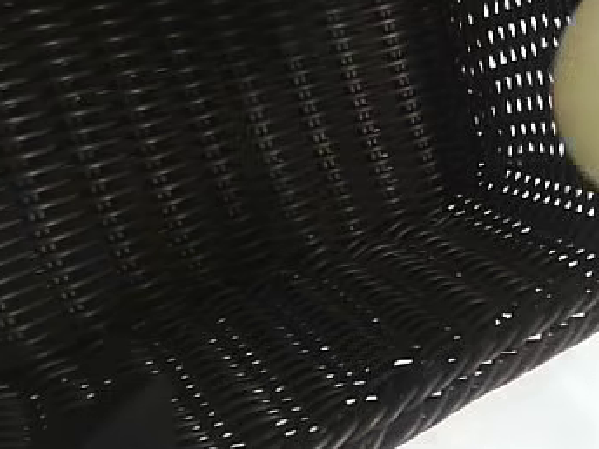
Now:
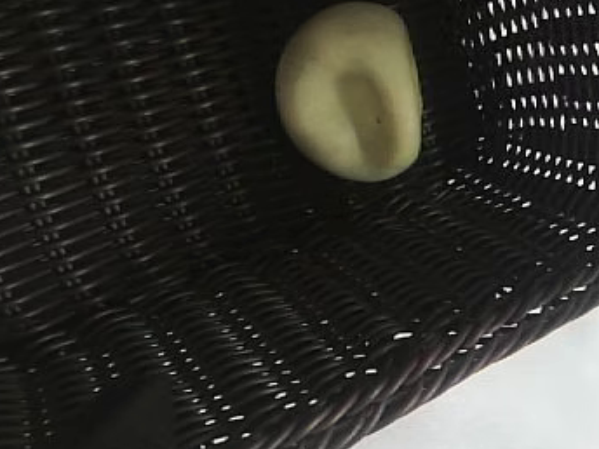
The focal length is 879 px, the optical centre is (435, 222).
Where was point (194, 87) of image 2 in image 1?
[197, 115]
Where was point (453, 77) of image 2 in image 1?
[453, 104]
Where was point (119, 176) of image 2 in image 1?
[122, 203]
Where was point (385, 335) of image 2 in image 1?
[386, 361]
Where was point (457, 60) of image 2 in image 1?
[456, 87]
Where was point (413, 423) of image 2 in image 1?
out of view
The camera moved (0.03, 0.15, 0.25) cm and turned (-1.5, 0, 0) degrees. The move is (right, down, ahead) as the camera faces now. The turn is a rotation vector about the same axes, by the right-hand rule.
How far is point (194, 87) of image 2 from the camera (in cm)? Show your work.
Match in image 1: (197, 115)
Lens distortion: small
Corrected for the turn = (197, 115) rotated by (1.5, 0, 0) degrees = (196, 92)
Disparity in y = 92 − 87 = 5 px, too small to triangulate
Depth by eye ≈ 30.6 cm
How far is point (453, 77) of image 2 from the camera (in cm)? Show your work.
Match in image 1: (453, 104)
Lens distortion: small
Corrected for the turn = (453, 104) rotated by (1.5, 0, 0) degrees = (453, 80)
Disparity in y = 80 − 77 = 3 px, too small to triangulate
Depth by eye ≈ 35.9 cm
